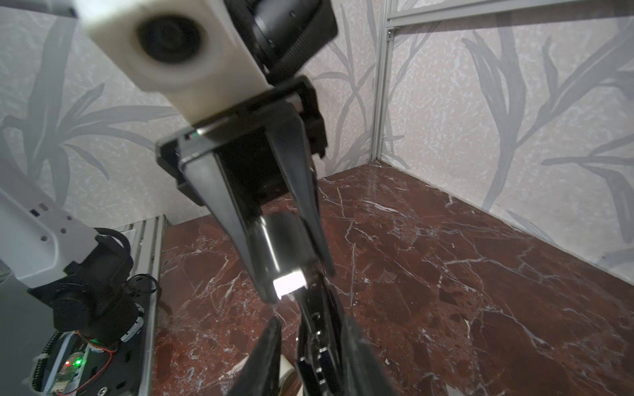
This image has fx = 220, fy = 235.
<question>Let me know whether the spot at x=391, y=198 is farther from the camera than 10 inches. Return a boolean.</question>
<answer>True</answer>
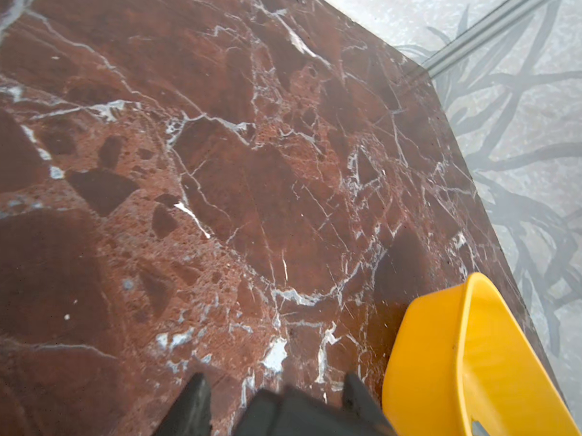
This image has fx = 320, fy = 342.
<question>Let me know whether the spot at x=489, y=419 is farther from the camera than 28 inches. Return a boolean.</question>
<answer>False</answer>
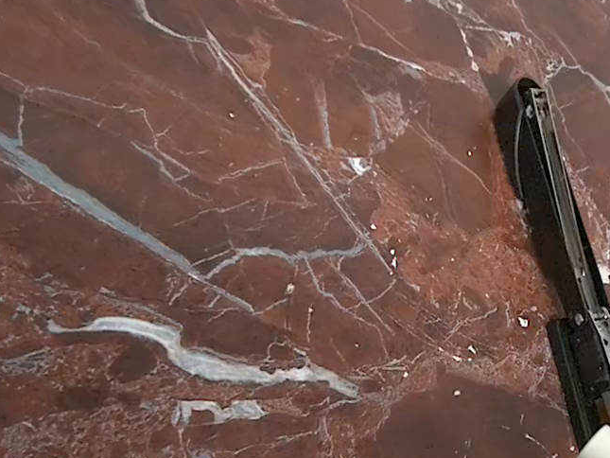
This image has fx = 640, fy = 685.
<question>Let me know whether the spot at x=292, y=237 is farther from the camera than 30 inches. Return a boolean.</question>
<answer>False</answer>
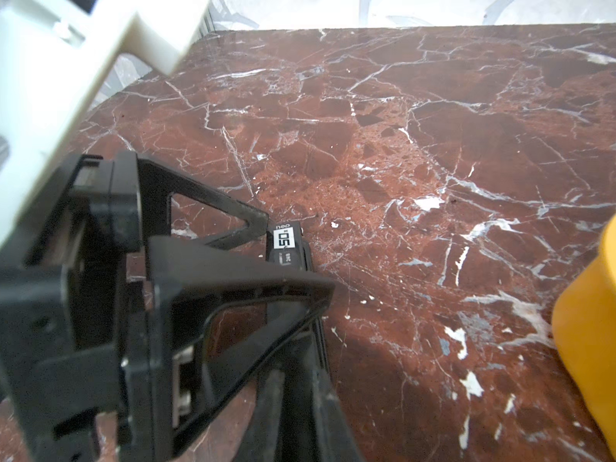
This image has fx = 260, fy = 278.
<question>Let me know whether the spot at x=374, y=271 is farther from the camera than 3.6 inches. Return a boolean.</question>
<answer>True</answer>
